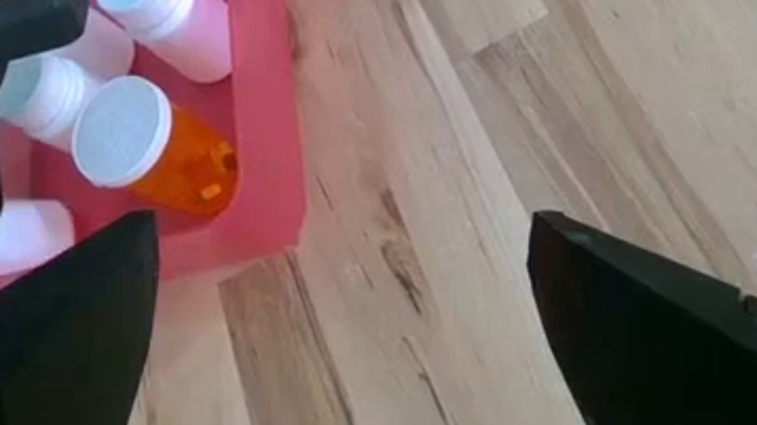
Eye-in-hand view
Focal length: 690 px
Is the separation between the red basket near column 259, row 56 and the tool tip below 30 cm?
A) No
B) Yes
B
